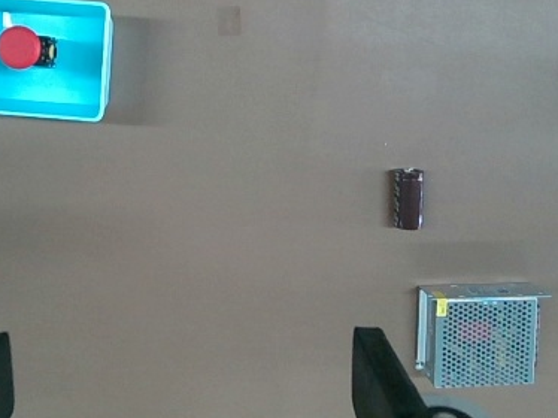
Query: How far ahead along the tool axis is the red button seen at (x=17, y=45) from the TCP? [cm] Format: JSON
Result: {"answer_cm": 35.4}
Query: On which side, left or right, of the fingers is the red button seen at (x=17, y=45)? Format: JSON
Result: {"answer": "left"}
